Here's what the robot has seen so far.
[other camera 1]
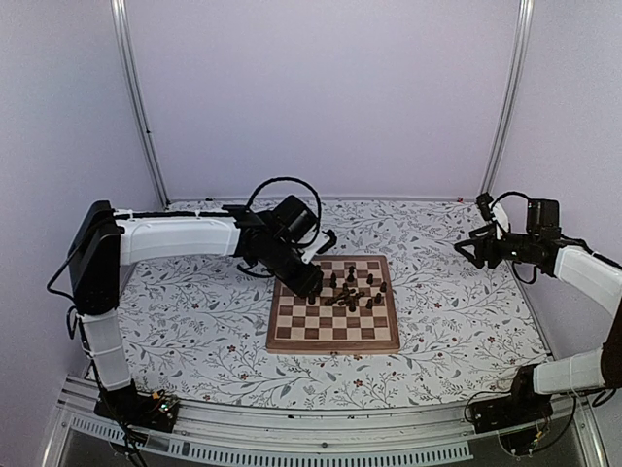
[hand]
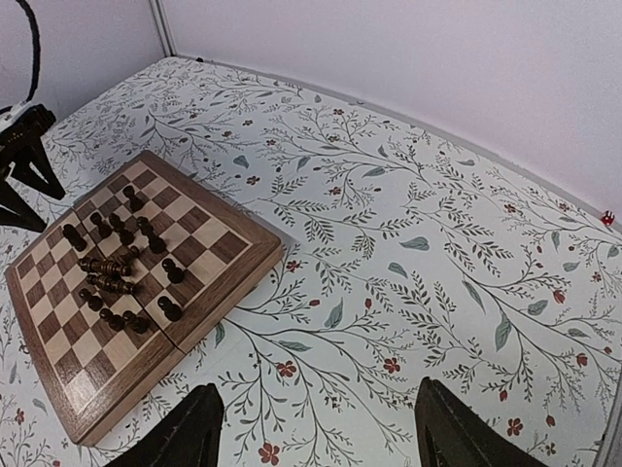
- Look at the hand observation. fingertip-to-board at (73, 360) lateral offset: Left: 9.2 in.
